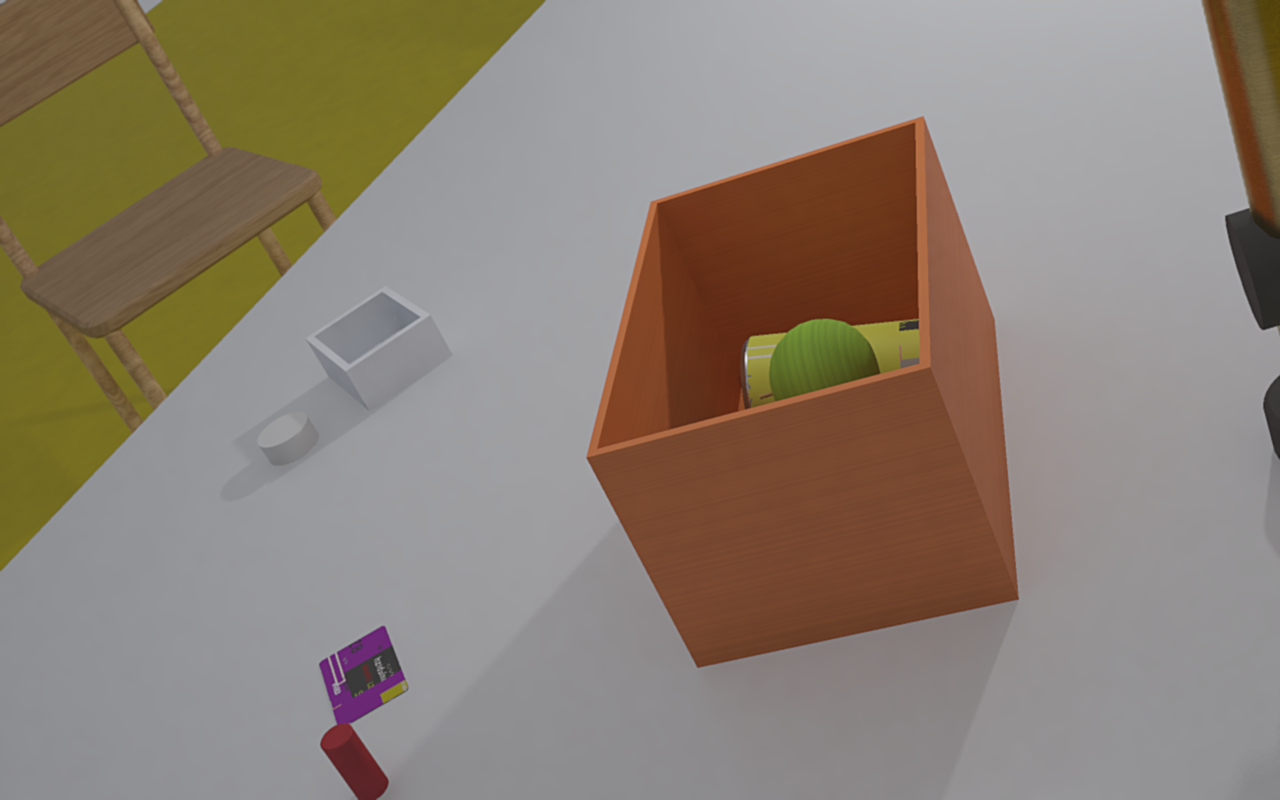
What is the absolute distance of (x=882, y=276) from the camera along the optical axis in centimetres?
117.8

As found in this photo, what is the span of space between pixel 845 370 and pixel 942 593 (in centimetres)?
14.1

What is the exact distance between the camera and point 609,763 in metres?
0.979

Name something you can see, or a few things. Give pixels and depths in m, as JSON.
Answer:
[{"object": "cap", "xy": [288, 438], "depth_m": 1.445}, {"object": "card", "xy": [363, 676], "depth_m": 1.148}]

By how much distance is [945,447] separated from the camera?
0.896 meters

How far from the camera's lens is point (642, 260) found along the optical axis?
110.3 cm

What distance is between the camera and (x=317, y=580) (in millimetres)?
1277

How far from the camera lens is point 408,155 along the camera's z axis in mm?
1974

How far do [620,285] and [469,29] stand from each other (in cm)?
322.4

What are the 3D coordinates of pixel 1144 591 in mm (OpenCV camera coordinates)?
(280, 106, 917)

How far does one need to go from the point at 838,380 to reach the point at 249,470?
69.1cm

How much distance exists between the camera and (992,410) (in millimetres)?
1054

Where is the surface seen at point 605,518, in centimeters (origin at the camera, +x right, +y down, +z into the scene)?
(-2.5, 8.5, 118.7)

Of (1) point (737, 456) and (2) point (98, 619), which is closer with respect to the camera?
(1) point (737, 456)

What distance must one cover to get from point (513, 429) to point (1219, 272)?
55.4 centimetres

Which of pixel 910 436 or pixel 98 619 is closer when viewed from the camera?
pixel 910 436

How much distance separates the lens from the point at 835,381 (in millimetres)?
967

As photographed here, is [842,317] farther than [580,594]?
Yes
